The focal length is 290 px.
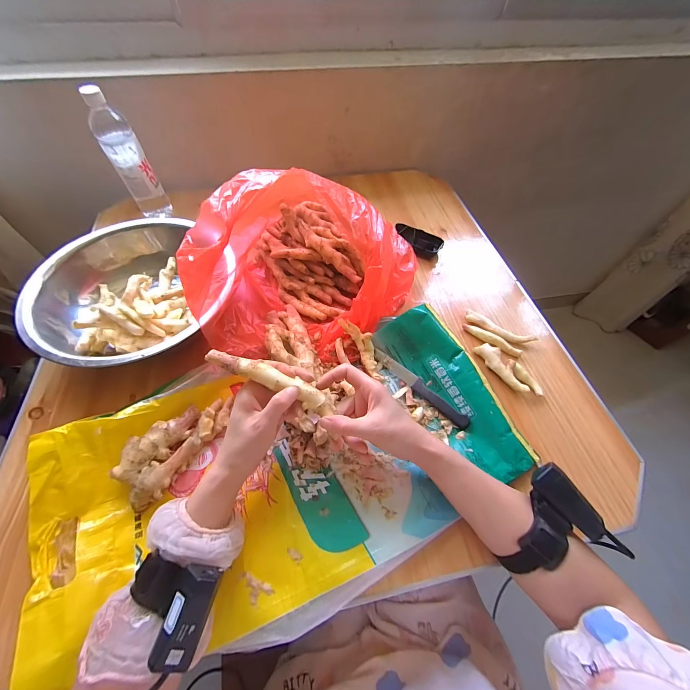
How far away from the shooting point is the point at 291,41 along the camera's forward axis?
65.0cm

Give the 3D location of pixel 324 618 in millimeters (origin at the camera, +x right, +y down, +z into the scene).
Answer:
(-21, 276, 296)

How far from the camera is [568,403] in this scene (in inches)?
17.52

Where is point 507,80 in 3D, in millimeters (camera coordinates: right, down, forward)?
(382, -622, 691)

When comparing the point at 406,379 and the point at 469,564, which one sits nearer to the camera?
the point at 469,564

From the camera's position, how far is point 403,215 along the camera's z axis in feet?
2.242

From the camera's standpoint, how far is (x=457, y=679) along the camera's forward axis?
336 mm

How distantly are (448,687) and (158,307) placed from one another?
0.615 meters

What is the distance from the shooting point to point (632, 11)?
682 millimetres

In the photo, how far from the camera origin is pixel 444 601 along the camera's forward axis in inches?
16.06

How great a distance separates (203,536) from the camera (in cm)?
28.5

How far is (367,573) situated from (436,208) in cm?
72.0

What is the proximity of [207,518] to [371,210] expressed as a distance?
454mm

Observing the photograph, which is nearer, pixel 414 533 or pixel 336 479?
pixel 414 533

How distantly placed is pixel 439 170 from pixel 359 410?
0.827 metres

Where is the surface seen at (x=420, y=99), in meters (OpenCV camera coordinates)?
(0.175, -0.566, 0.678)

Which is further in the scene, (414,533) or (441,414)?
(441,414)

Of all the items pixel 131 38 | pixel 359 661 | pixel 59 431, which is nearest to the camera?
pixel 59 431

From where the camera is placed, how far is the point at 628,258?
1.294 m

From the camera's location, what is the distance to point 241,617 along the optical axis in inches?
11.62

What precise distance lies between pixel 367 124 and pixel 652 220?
1.252 m

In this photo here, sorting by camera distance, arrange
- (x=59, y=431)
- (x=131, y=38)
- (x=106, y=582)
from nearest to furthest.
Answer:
(x=106, y=582) → (x=59, y=431) → (x=131, y=38)

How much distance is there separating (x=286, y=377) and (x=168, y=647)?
0.240 meters
